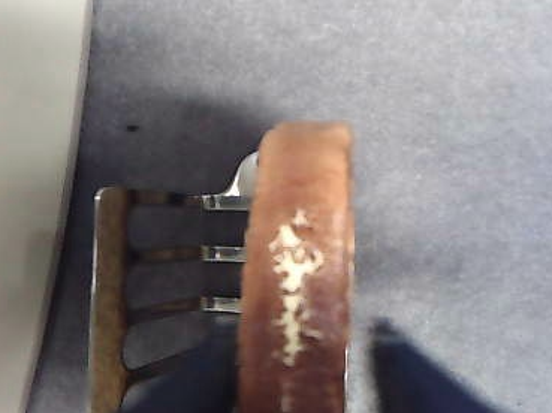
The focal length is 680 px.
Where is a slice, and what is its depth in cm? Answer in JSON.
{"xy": [299, 240], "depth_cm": 10.7}
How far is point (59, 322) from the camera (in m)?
0.266
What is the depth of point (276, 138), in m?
0.122
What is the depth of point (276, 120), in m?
0.253
